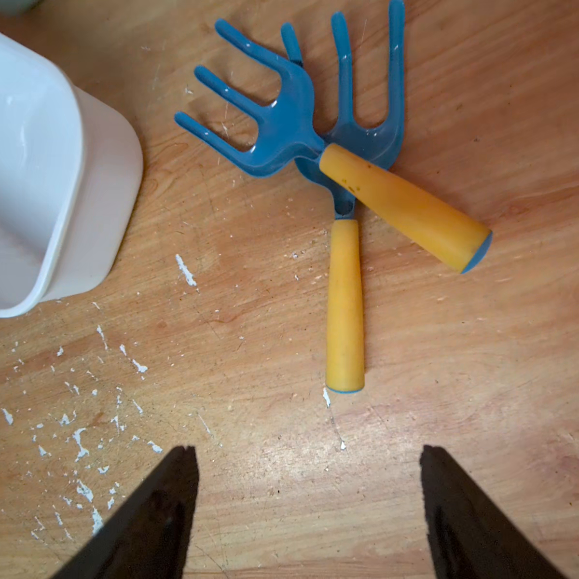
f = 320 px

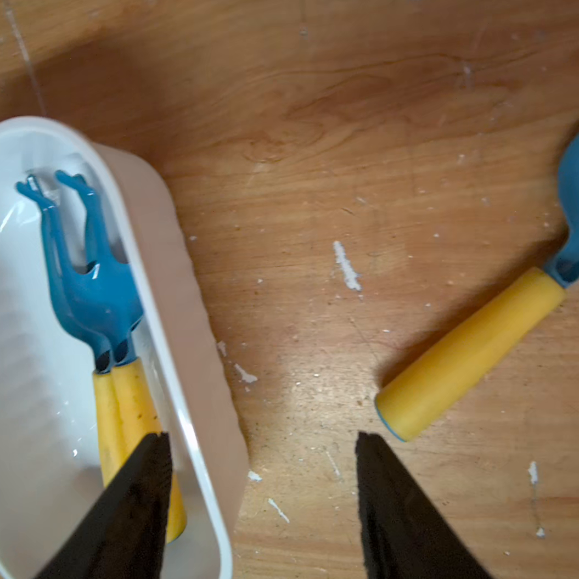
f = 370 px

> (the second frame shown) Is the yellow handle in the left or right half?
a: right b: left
a
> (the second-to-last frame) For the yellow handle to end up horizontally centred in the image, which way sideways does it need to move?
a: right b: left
b
